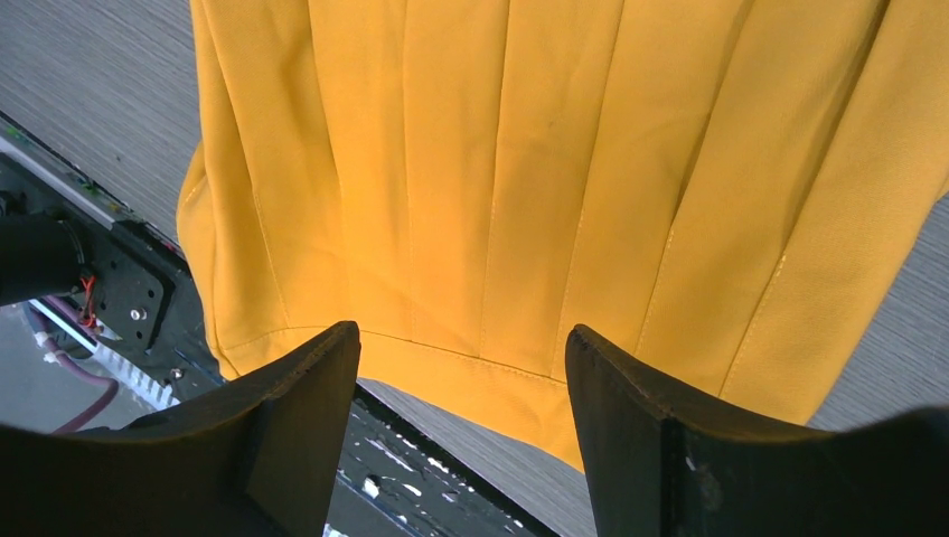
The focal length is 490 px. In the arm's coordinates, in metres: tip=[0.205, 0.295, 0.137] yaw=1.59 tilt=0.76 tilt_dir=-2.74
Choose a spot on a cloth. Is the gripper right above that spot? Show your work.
Cloth: at (492, 172)
Spot straight below the gripper: (533, 272)
Gap right in the image ≈ -0.020 m
Gap up in the image ≈ 0.050 m
Image right, in the arm's axes = (cos(yaw), sin(yaw)) = (cos(1.59), sin(1.59)) = (-0.019, 1.000)
Image up, in the arm's axes = (-sin(yaw), cos(yaw)) = (-1.000, -0.019)
Move = gap right * image right + gap up * image up = -0.020 * (-0.019, 1.000) + 0.050 * (-1.000, -0.019) = (-0.050, -0.021) m
Target = tip + move = (0.205, 0.295) + (-0.050, -0.021) = (0.155, 0.274) m
Length of the move = sqrt((-0.050)^2 + (-0.021)^2) = 0.054 m
Lined up (within 0.02 m)? 0.054 >= 0.02, so no
